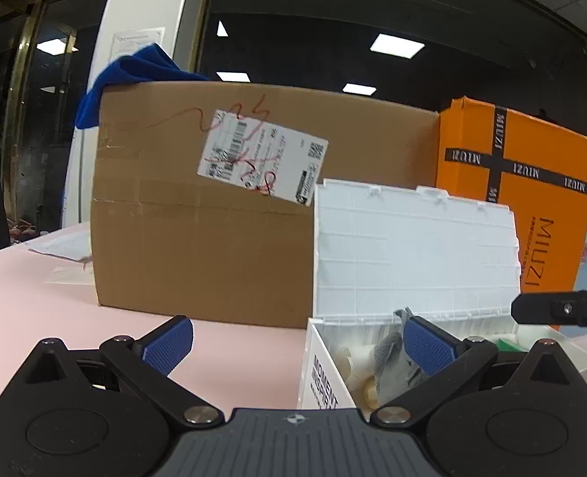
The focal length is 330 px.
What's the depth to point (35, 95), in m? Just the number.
1.93
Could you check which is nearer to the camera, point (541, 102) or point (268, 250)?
point (268, 250)
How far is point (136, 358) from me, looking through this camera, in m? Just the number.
0.08
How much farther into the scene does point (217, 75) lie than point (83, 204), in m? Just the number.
1.88
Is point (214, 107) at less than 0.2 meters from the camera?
No.
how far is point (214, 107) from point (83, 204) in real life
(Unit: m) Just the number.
1.73
